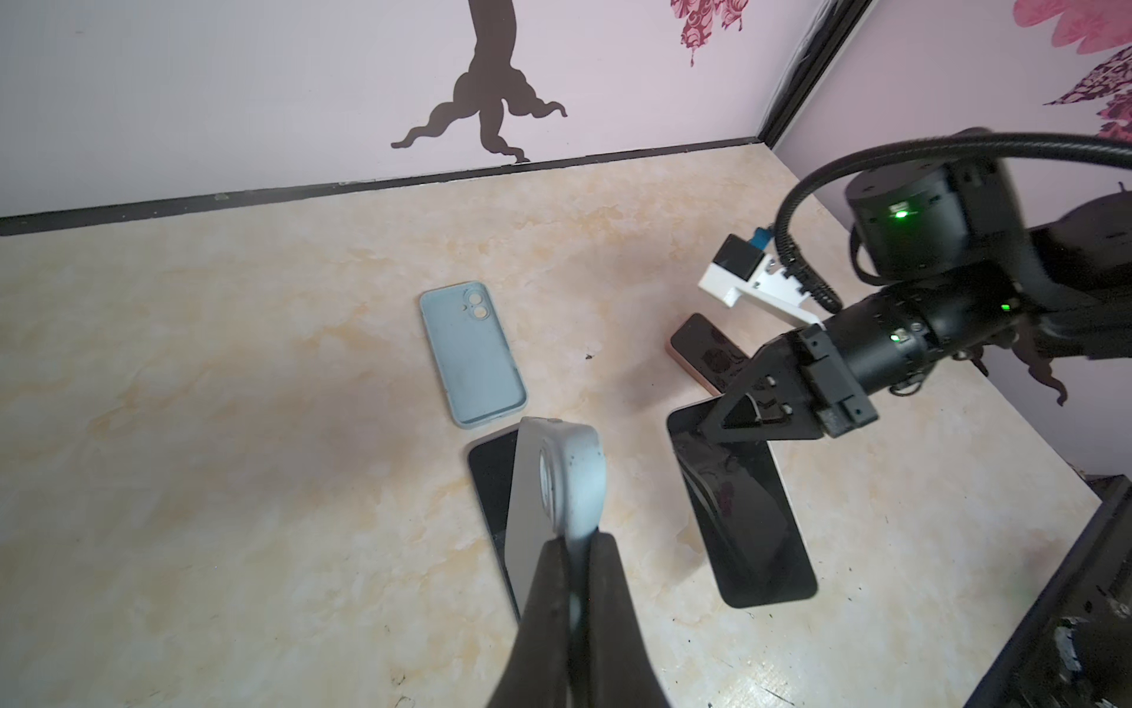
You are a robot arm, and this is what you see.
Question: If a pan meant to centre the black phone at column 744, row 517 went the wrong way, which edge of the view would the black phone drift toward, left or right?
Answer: right

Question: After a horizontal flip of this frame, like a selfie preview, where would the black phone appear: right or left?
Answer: left

